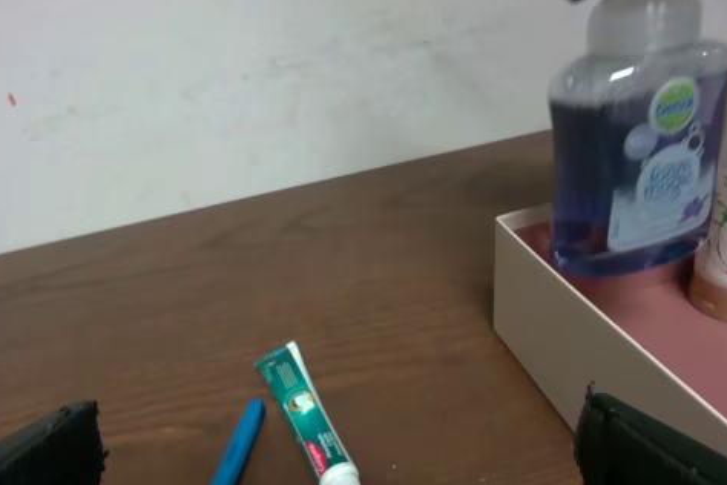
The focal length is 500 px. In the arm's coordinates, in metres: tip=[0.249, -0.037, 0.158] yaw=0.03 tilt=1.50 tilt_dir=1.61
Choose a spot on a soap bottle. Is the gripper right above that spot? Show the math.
Soap bottle: at (640, 154)
Going straight down, the gripper lands: below the picture
Gap right in the picture ≈ 0.139 m
Gap up in the picture ≈ 0.148 m
Picture right, in the arm's axes = (cos(yaw), sin(yaw)) = (cos(0.03), sin(0.03)) = (1.000, 0.030)
Picture up, in the arm's axes = (-sin(yaw), cos(yaw)) = (-0.030, 1.000)
Move = gap right * picture right + gap up * picture up = 0.139 * (1.000, 0.030) + 0.148 * (-0.030, 1.000) = (0.135, 0.152) m
Target = tip + move = (0.249, -0.037) + (0.135, 0.152) = (0.384, 0.115) m
Length of the move = sqrt(0.135^2 + 0.152^2) = 0.203 m
Lined up (within 0.02 m)? 0.203 >= 0.02, so no
